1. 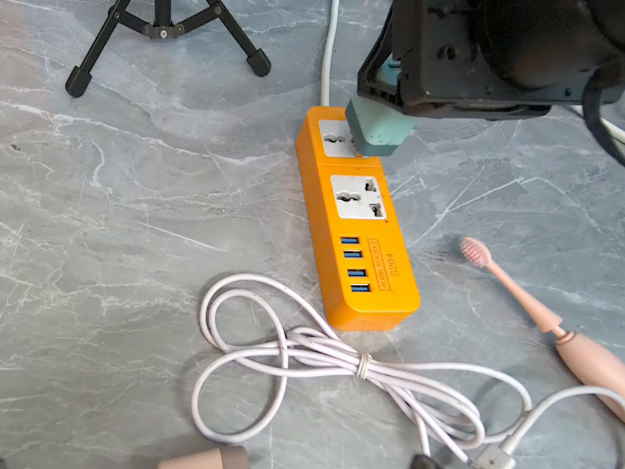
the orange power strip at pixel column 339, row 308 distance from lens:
10.3 in
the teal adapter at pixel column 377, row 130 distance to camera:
10.7 in
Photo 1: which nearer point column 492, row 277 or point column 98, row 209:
point column 98, row 209
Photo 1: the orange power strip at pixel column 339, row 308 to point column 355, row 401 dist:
2.1 in
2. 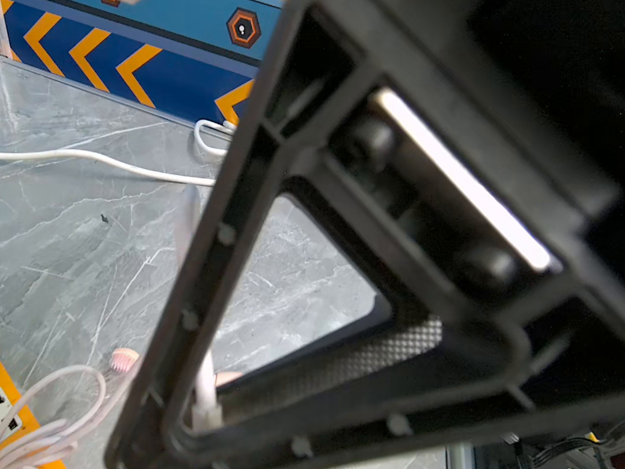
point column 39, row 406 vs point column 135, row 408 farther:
point column 39, row 406
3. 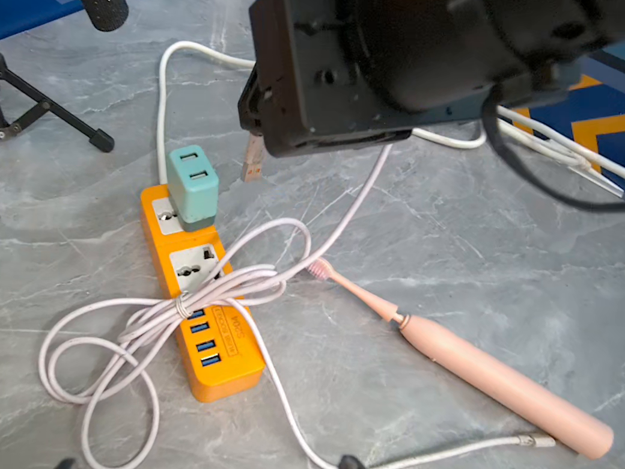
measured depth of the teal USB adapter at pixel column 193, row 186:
10.3 in
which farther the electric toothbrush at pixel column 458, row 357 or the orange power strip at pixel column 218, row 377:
the electric toothbrush
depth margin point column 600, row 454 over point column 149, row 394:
2.5 in
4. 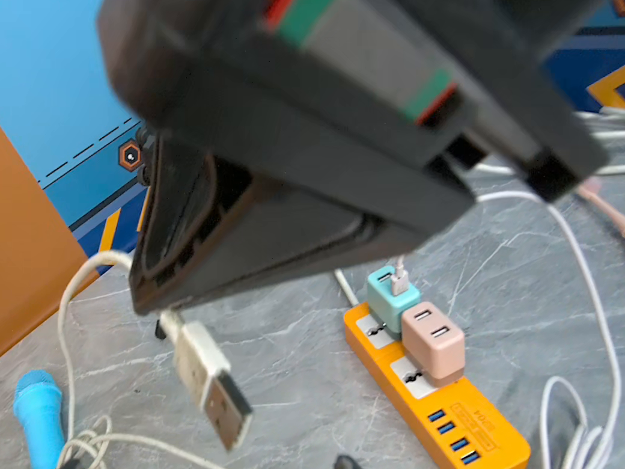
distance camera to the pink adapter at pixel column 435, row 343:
12.4 in
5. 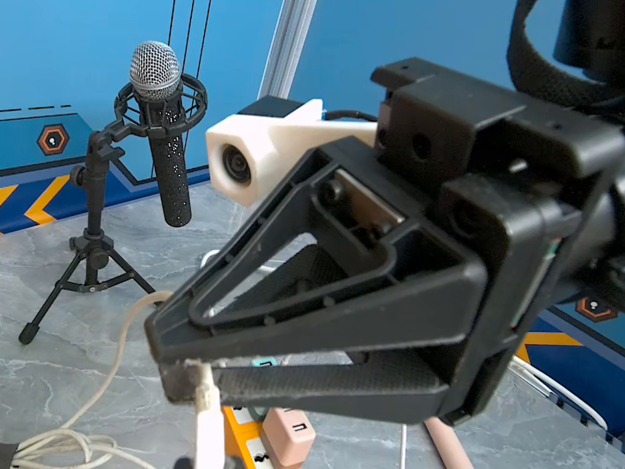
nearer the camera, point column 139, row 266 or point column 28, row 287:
point column 28, row 287
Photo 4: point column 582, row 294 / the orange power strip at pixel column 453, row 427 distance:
7.3 in
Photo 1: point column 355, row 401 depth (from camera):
10.1 in
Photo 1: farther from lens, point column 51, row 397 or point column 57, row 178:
point column 57, row 178
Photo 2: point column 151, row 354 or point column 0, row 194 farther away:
point column 0, row 194
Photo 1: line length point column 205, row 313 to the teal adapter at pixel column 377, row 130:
6.0 in
